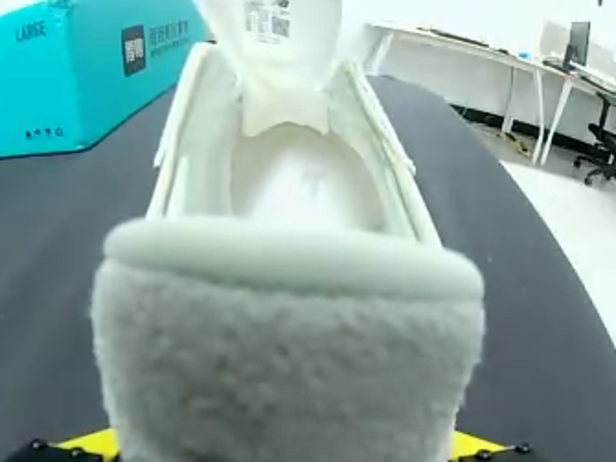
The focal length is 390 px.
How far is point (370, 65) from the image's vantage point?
294.1 cm

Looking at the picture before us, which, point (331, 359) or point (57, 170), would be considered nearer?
point (331, 359)

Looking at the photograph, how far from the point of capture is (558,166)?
2.602m

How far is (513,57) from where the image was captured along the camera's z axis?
2190 millimetres

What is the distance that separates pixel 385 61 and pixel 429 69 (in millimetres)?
375

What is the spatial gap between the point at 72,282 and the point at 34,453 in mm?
144

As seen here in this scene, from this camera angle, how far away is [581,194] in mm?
2265

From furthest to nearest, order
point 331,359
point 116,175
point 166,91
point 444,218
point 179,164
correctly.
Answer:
point 166,91
point 116,175
point 444,218
point 179,164
point 331,359

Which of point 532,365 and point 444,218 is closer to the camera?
point 532,365

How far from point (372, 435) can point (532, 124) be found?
3.713 metres

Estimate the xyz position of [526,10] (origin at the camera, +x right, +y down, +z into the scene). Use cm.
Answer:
(180.7, -188.4, 243.9)

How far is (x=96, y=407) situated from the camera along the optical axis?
12.5 cm

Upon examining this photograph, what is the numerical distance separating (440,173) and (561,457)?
0.807 ft

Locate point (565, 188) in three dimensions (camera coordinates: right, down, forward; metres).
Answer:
(1.795, -0.362, 2.273)

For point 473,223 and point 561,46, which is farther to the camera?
point 561,46

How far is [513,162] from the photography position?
2.451 m

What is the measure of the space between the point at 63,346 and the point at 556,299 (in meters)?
0.274

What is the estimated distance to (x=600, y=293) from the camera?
1.419 m

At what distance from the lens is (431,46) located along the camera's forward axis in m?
2.830

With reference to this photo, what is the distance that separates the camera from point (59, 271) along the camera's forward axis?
188 mm

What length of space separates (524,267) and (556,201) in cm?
233.9

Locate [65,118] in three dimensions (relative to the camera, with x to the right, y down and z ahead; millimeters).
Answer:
(-224, -115, 305)

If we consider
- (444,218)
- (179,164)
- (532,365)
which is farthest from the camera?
(444,218)
